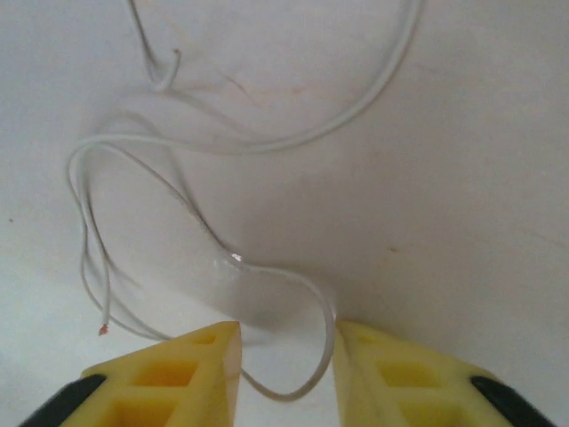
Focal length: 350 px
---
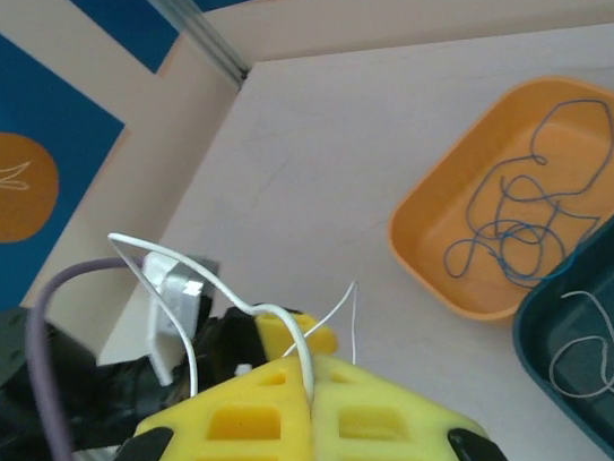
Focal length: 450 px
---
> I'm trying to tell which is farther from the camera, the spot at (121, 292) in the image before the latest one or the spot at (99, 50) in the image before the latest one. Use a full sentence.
Between the spot at (121, 292) in the image before the latest one and the spot at (99, 50) in the image before the latest one, the one lying at greater depth is the spot at (121, 292) in the image before the latest one.
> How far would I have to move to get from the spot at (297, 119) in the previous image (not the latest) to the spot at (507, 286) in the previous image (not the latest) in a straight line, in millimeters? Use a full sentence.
The Euclidean distance from the spot at (297, 119) in the previous image (not the latest) to the spot at (507, 286) in the previous image (not the latest) measures 59 mm.
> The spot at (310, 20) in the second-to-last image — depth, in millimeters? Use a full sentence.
In camera coordinates, the spot at (310, 20) in the second-to-last image has a depth of 71 mm.
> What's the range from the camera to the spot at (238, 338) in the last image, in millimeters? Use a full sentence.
The spot at (238, 338) in the last image sits 329 mm from the camera.
